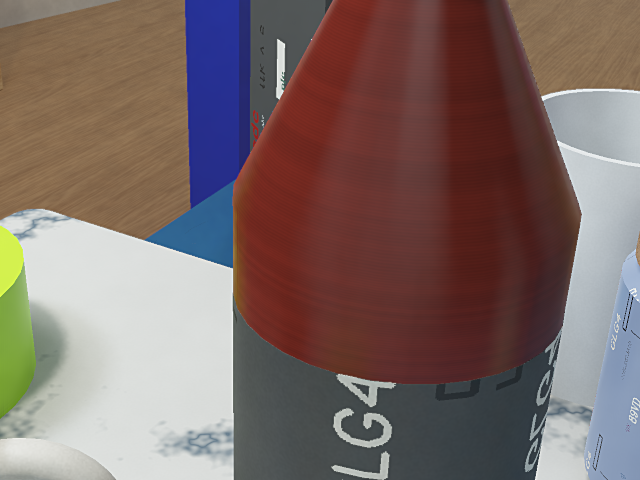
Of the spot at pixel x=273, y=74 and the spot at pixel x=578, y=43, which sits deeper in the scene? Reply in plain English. Of the pair the spot at pixel x=273, y=74 and the spot at pixel x=578, y=43, the one farther out is the spot at pixel x=578, y=43.
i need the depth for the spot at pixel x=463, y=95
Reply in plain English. The spot at pixel x=463, y=95 sits 159 millimetres from the camera.
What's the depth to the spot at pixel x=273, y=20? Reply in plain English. Measured from the camera, the spot at pixel x=273, y=20 is 473 millimetres away.
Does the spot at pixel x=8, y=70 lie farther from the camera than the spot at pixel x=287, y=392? Yes
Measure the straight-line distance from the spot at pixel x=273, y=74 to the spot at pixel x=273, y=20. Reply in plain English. In the real scene, the spot at pixel x=273, y=74 and the spot at pixel x=273, y=20 are separated by 27 millimetres, point to point.
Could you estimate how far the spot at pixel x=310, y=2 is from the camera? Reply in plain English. The camera is separated from the spot at pixel x=310, y=2 by 429 millimetres.
